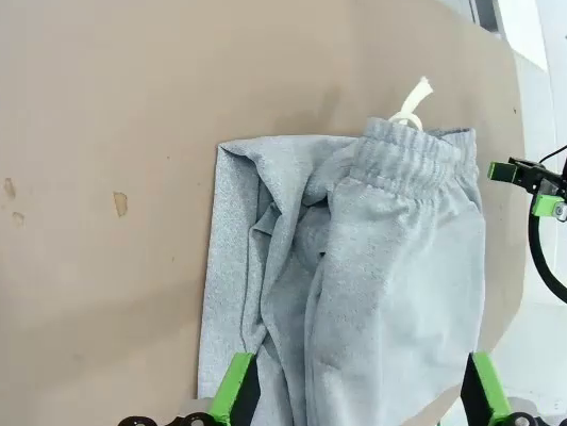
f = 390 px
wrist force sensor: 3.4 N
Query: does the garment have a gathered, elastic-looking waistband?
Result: yes
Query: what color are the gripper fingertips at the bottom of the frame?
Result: green and black
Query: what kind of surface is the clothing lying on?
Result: a flat tan surface with some marks
Query: the depth at the pants located at column 373, row 283?
Result: 214 millimetres
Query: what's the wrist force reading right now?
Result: 3.4 N
